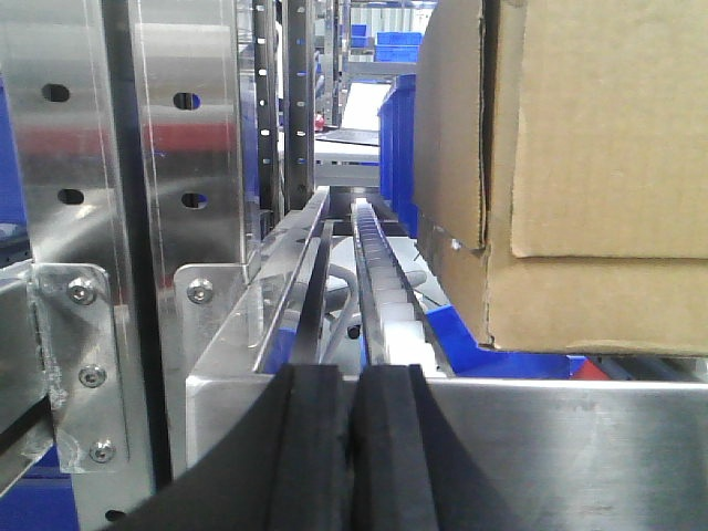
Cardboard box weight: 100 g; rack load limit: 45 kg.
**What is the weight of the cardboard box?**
100 g

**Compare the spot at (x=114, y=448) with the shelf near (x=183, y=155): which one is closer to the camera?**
The shelf near (x=183, y=155).

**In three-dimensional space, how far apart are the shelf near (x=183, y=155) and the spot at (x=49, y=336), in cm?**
About 12.0 centimeters.

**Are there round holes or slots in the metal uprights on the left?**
Yes, the metal uprights on the left have holes in them.

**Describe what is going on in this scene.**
The camera looks along a metal rack with shiny uprights and rails, with a dark gripper at the bottom edge. Cardboard fills the upper right, and blue plastic containers can be seen further back.

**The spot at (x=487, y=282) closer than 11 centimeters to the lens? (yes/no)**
No.

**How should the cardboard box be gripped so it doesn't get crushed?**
Gently, with light, even pressure

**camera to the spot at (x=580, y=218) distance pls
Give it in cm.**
About 23.1 centimeters.

